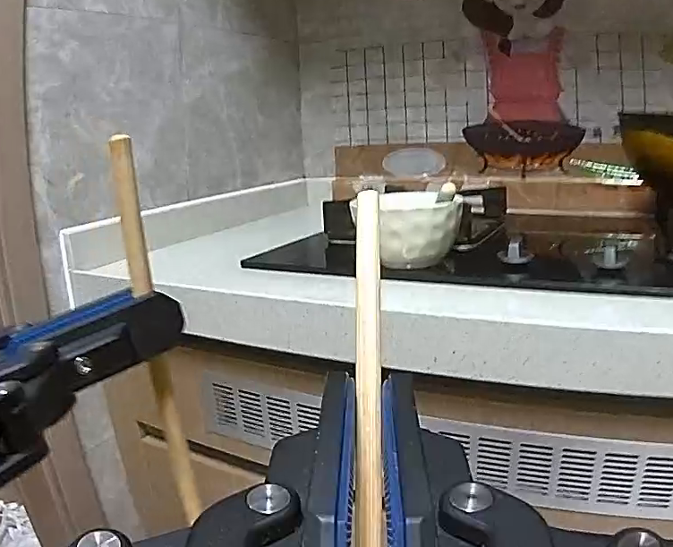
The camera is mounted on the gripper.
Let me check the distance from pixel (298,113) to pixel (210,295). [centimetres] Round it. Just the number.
67
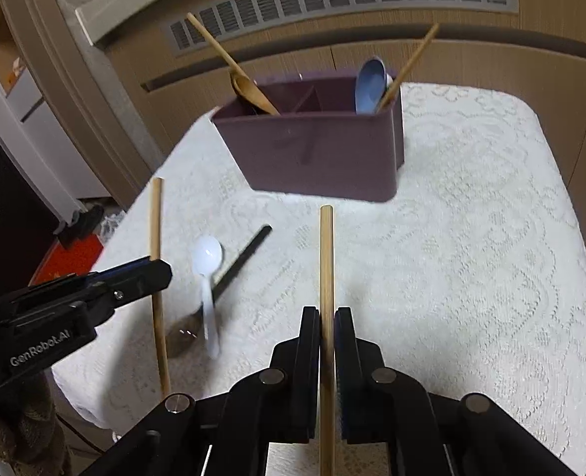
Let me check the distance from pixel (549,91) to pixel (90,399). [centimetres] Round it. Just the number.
74
